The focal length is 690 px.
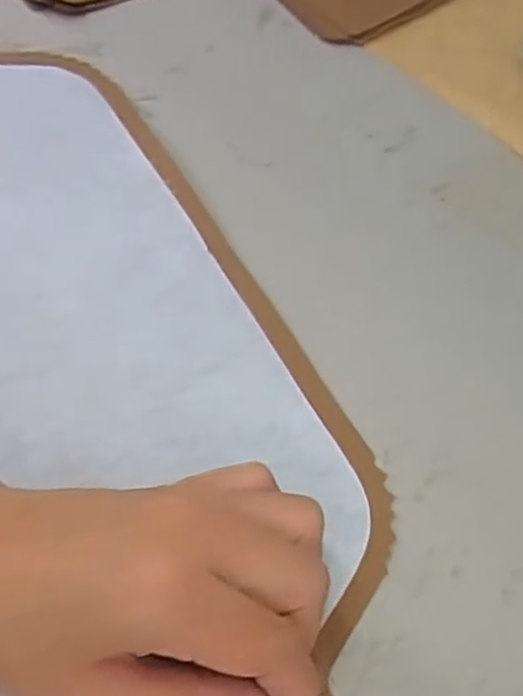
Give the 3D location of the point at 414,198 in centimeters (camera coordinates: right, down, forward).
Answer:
(7.8, -7.6, 35.4)

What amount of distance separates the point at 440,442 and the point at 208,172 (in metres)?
0.180

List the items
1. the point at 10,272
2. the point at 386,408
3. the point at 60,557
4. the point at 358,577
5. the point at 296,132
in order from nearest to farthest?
the point at 60,557, the point at 358,577, the point at 386,408, the point at 10,272, the point at 296,132

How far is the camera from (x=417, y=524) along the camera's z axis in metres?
0.261

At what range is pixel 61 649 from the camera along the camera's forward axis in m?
0.186

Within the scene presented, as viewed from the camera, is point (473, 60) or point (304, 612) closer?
point (304, 612)

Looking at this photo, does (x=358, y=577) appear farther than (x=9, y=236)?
No

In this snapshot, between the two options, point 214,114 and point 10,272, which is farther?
point 214,114

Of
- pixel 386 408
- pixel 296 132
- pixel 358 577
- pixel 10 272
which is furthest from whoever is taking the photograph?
pixel 296 132

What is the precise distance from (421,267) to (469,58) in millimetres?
154

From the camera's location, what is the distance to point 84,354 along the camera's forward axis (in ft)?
0.993

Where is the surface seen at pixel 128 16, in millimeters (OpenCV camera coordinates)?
(-77, -194, 426)

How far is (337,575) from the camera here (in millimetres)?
247

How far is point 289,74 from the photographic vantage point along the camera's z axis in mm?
397

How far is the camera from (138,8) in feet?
1.411

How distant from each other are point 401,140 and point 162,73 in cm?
13.8

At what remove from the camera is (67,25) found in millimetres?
419

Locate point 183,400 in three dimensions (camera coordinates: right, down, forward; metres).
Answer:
(-0.032, 0.022, 0.288)

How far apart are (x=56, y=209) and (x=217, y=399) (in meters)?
0.131

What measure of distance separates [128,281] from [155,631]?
176 mm

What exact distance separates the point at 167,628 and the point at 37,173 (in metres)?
0.249

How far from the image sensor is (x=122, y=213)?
341mm

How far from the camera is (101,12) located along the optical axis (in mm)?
427
